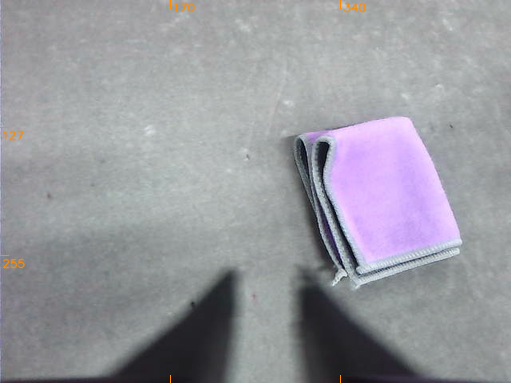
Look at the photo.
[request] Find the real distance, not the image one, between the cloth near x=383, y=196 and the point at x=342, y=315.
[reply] About 10 centimetres
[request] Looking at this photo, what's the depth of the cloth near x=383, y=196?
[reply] About 29 centimetres
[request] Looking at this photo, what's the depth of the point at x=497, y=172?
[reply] About 36 centimetres
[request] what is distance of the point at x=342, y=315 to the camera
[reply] About 28 centimetres
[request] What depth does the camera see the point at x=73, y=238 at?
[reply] About 25 centimetres
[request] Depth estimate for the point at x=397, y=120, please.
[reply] About 32 centimetres
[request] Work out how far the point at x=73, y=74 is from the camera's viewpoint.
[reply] About 29 centimetres
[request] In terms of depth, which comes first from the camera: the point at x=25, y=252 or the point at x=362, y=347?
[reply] The point at x=362, y=347
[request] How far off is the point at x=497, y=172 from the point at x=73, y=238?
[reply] About 38 centimetres
